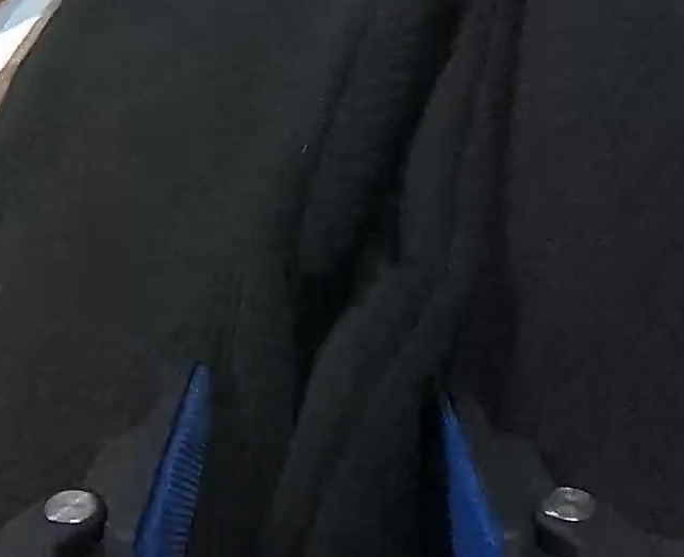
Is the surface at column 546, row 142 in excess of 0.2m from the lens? No.
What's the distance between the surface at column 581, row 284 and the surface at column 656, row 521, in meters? 0.050m.
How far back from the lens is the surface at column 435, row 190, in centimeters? 14.8cm.
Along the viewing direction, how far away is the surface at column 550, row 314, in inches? 5.0in.
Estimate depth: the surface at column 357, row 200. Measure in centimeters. 15.7cm.
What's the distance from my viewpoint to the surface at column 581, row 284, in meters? 0.127m.
